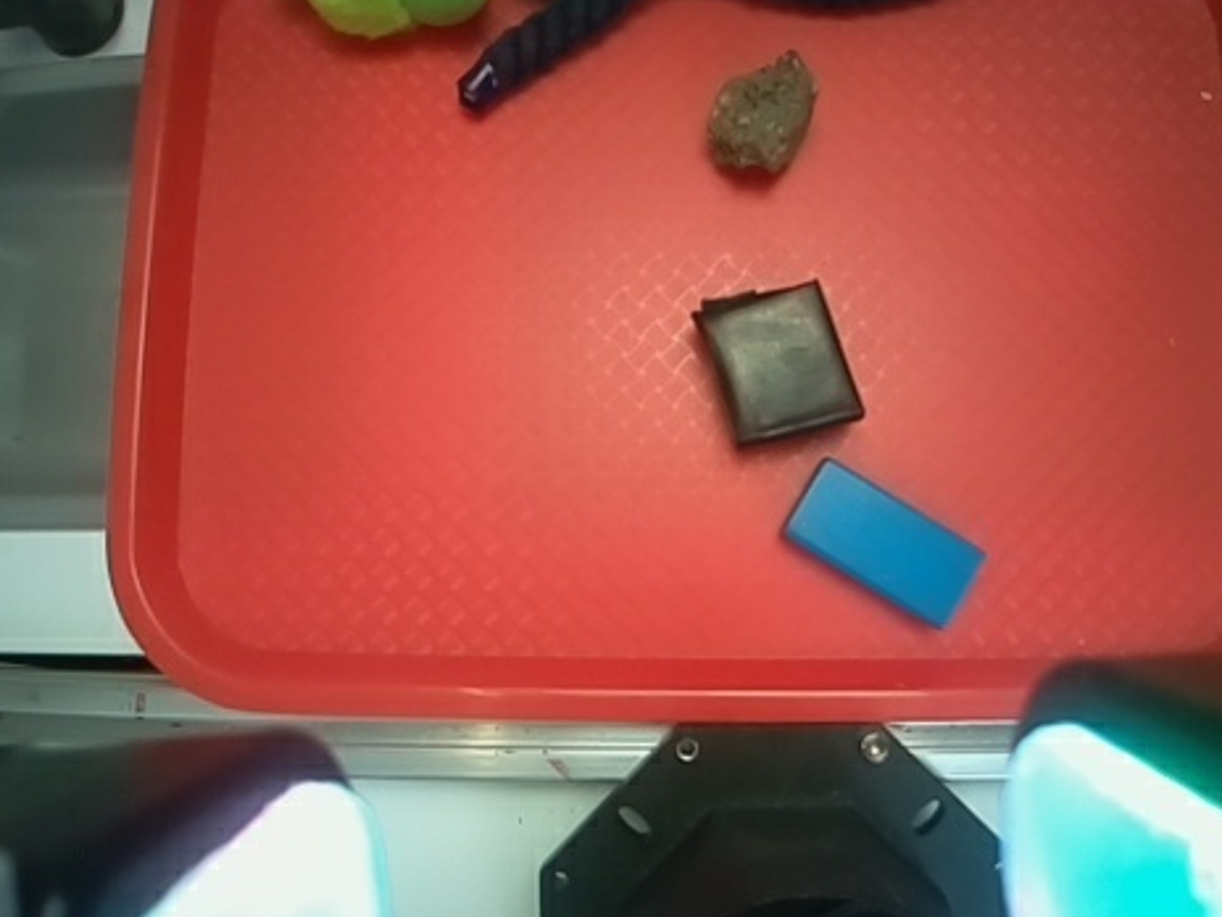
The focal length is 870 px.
Input: Check the length of the blue block near (880, 538).
Output: 6.2 cm
Input: How far would I have to move to get from the tray near (351, 441) to the black block near (778, 362) in a straight line?
Output: 14.5 cm
Input: teleop here, will the blue block near (880, 538) fit between the pads at 1 cm open?
Output: No
Input: Jaw opening for the black block near (778, 362)?
Output: 4.0 cm
Input: the rock near (767, 114), width
Output: 4.0 cm
